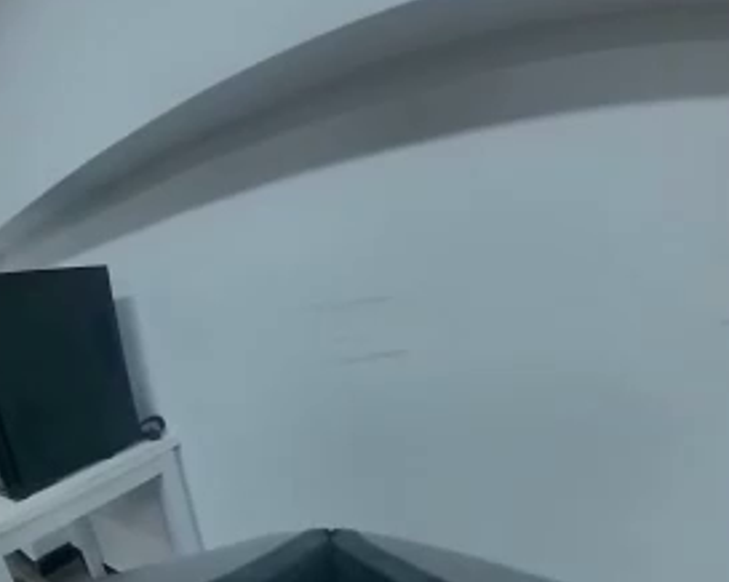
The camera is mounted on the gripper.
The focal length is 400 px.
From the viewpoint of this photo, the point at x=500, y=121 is 637 mm away.
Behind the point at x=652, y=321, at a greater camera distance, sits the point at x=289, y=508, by 299 mm.
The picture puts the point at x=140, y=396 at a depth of 1055 mm.
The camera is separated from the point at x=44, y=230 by 1216 mm.
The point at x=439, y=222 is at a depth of 690 mm.
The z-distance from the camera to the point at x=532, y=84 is 612 mm.
